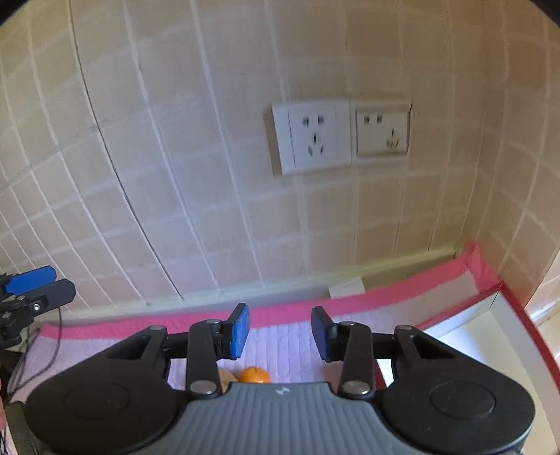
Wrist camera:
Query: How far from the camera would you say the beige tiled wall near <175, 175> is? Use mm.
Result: 292
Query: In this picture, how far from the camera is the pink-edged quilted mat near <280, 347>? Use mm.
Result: 356
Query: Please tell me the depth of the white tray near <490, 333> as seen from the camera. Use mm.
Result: 277
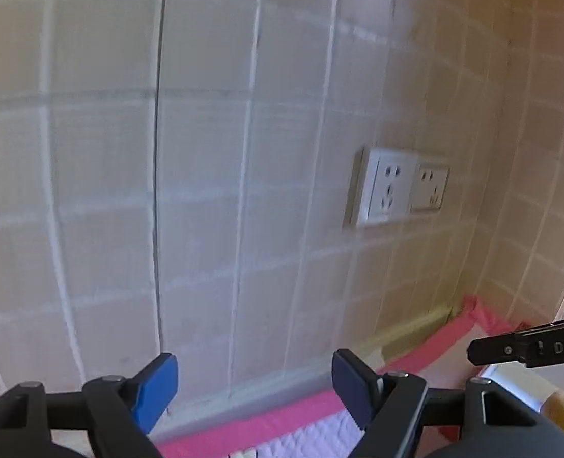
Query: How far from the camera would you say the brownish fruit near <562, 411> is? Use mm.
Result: 349
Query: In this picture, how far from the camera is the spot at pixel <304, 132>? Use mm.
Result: 321
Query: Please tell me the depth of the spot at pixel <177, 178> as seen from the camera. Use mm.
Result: 271
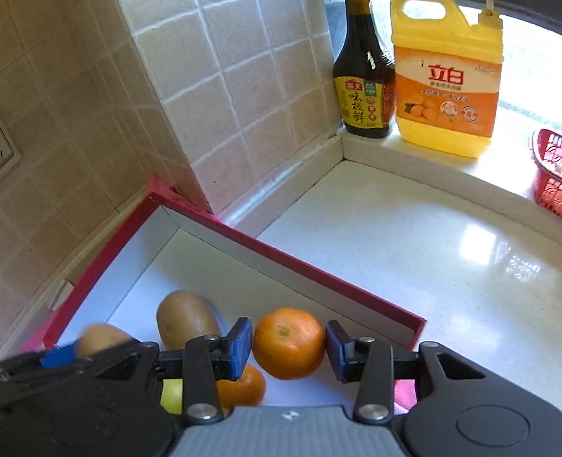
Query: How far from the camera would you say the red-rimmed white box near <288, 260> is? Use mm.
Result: 206
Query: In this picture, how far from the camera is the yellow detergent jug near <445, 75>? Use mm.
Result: 275
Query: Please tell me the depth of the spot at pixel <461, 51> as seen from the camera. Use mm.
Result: 243
